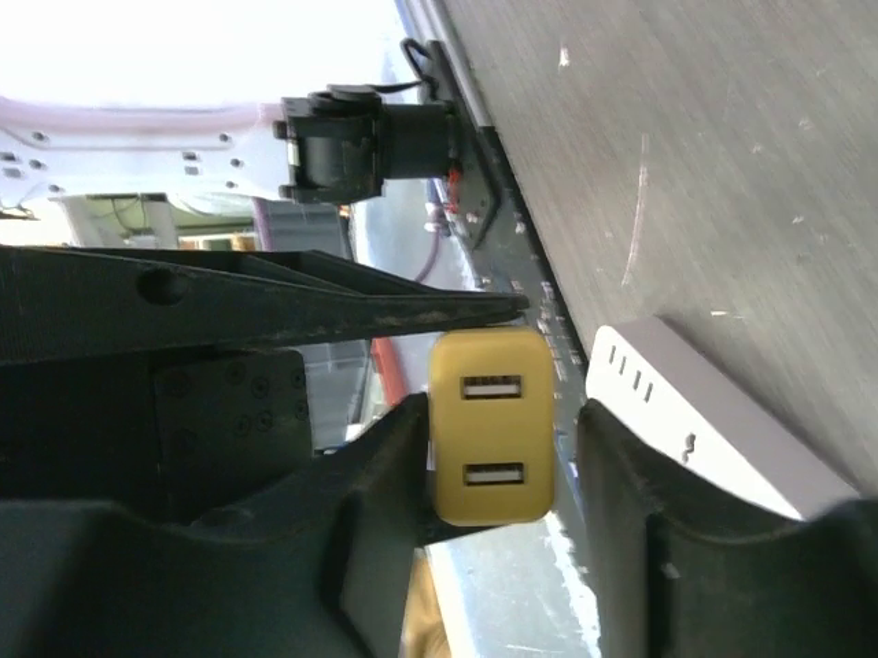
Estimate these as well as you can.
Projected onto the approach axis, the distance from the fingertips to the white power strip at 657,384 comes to 70 millimeters.
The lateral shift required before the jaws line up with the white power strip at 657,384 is 68 millimeters right.
